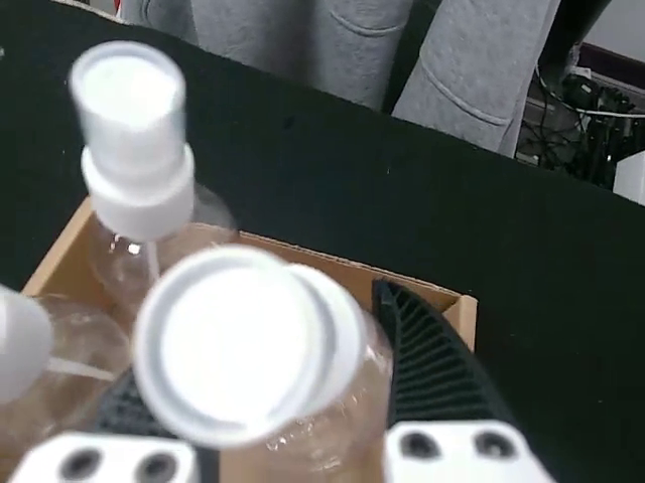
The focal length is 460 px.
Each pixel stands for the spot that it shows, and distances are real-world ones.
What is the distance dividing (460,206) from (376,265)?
0.06 m

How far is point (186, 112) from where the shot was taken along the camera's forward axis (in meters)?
0.28

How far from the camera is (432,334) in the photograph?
0.343 feet

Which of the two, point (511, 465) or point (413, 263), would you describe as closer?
point (511, 465)

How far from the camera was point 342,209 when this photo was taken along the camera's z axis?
25.0 cm

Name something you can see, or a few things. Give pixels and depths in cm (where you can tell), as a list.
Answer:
- box [427, 290]
- bottle [242, 346]: 7.8 cm

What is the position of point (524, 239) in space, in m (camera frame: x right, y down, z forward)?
(0.112, 0.002, 0.248)

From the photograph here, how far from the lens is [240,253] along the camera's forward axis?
8.3 centimetres

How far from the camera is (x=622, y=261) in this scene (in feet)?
0.81

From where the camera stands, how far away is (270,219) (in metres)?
0.24

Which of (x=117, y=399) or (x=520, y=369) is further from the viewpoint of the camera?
(x=520, y=369)

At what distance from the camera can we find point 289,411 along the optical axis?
0.247 ft

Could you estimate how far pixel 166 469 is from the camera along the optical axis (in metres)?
0.07

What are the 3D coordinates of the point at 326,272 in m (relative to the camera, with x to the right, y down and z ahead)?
(0.004, 0.015, 0.188)

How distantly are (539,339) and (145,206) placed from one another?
194 millimetres

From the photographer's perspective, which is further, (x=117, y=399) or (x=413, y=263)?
(x=413, y=263)

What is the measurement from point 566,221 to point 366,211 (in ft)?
0.37

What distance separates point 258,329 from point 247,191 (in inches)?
7.08
